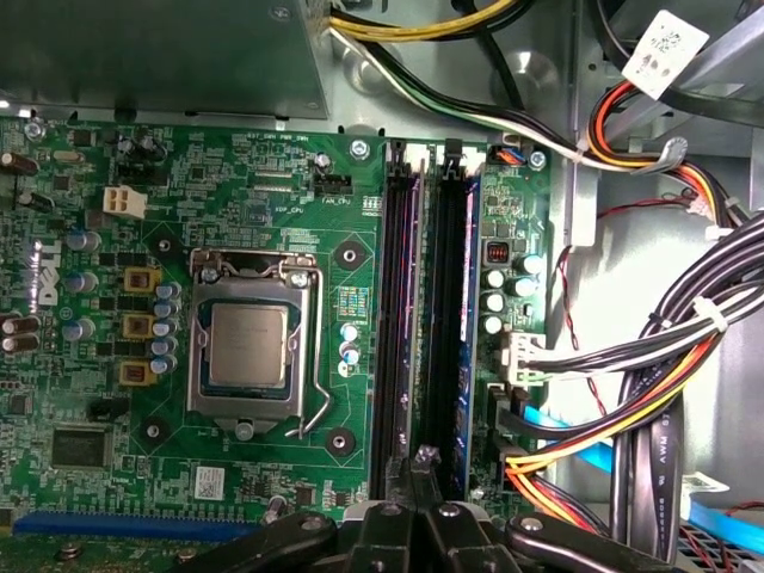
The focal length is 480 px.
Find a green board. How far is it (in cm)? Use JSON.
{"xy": [229, 188], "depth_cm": 19.2}
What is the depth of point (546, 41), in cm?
20.4
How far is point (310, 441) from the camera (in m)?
0.190
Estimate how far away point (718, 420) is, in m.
0.209
